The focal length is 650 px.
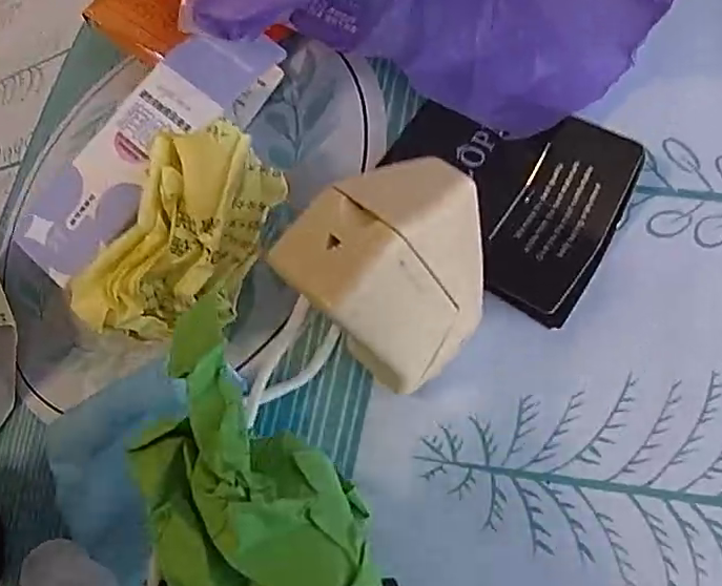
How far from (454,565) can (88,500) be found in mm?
116

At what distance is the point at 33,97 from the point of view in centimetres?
33.9

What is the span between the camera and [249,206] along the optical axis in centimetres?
19.0

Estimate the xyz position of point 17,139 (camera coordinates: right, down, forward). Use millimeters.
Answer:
(-192, -98, 328)

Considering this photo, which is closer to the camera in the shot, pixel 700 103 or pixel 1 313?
pixel 700 103

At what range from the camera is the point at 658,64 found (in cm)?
18.5

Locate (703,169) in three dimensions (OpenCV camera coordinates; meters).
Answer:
(0.100, -0.040, 0.167)

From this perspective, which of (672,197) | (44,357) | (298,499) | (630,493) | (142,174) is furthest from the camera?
(44,357)

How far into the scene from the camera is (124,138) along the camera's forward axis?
21.0cm

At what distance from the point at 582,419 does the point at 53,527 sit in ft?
0.633

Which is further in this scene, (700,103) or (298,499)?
(700,103)

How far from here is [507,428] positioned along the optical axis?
16.4 centimetres

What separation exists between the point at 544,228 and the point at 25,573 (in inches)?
7.63

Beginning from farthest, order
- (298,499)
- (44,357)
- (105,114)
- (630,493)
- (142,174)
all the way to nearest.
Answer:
(105,114), (44,357), (142,174), (630,493), (298,499)

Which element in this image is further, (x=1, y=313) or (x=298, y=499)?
(x=1, y=313)

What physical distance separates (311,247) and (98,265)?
82 mm

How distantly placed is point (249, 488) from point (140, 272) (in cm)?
10.0

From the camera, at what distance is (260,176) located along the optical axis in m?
0.193

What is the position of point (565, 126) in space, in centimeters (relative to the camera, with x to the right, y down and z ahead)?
(6.1, -5.1, 18.1)

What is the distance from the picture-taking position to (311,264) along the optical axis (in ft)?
0.438

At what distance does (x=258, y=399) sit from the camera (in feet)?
0.640

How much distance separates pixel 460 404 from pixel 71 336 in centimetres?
16.3

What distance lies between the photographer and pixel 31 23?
1.271ft
